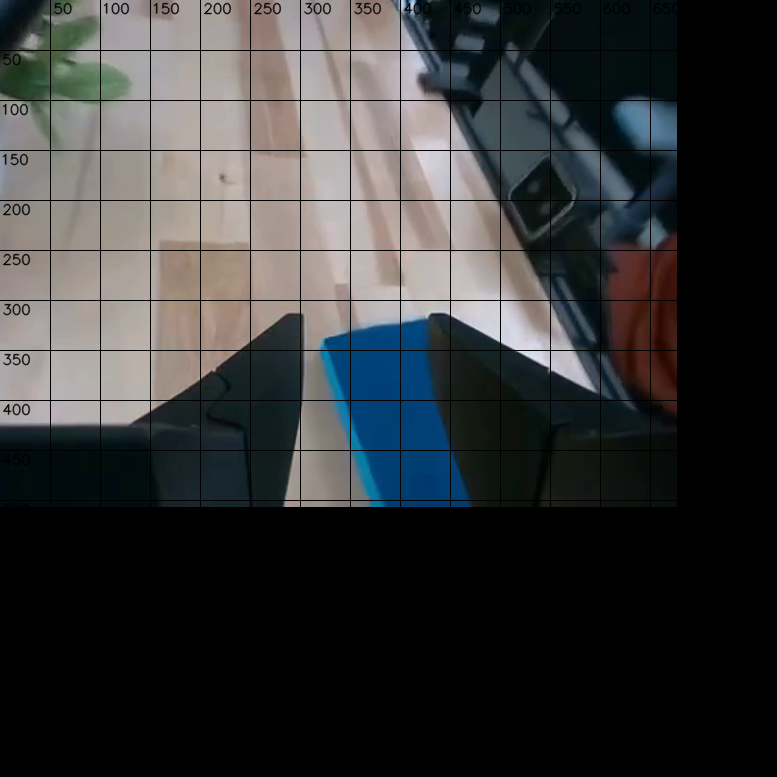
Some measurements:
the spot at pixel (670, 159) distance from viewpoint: 63.7 cm
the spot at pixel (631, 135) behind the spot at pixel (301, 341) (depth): 53.5 cm
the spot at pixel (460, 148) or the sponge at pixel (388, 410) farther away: the spot at pixel (460, 148)
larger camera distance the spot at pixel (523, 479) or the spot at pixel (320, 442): the spot at pixel (320, 442)
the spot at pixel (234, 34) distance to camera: 37.3 cm
